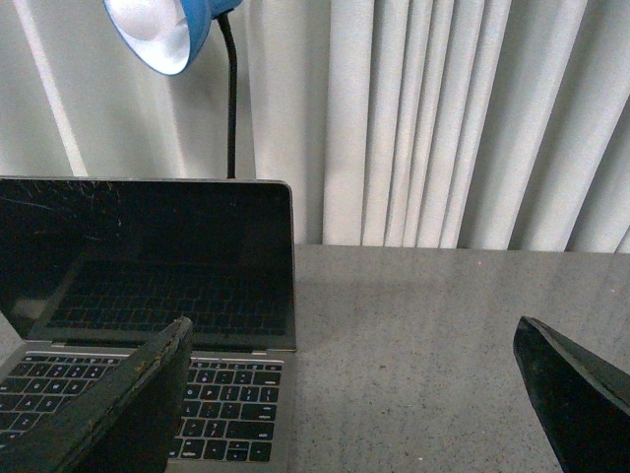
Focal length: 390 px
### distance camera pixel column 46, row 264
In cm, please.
Estimated at 35.1 cm.

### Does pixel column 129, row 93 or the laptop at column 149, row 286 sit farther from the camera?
That would be pixel column 129, row 93.

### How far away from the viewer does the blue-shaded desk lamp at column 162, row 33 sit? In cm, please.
About 36.4 cm.

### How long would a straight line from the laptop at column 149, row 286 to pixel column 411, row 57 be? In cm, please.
Roughly 39.2 cm.

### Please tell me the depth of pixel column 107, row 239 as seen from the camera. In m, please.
0.330 m from the camera.

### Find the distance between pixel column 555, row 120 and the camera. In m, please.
Depth: 0.543 m.

